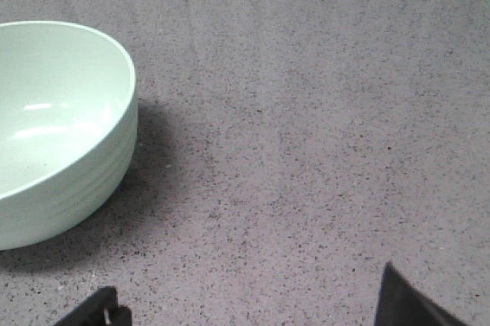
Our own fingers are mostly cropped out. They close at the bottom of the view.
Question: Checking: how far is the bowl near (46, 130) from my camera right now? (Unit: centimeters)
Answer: 38.2 cm.

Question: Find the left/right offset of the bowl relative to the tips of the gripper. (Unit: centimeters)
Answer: Left by 17.9 cm.

